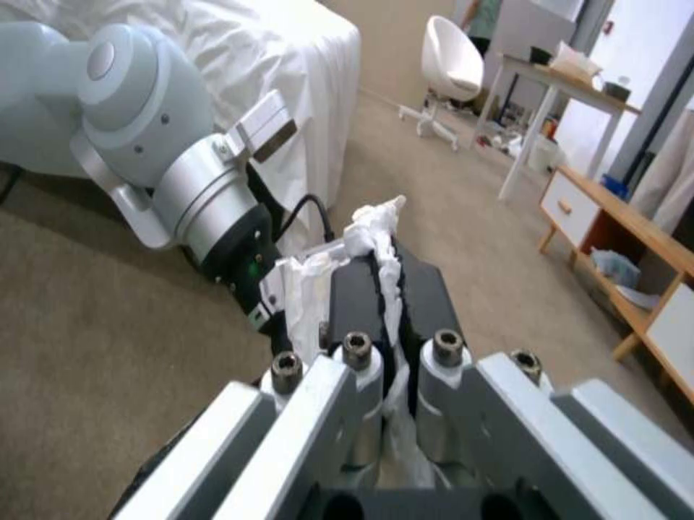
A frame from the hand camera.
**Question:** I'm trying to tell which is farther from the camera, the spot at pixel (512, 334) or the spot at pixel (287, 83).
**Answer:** The spot at pixel (512, 334).

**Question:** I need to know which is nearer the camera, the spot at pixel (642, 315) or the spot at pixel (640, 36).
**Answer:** The spot at pixel (642, 315).

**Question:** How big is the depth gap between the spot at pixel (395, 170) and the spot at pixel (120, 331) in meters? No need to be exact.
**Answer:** 1.5 meters.

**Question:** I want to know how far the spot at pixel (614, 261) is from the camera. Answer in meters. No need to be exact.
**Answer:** 1.6 meters.

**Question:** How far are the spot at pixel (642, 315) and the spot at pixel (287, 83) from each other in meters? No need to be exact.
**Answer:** 1.5 meters.

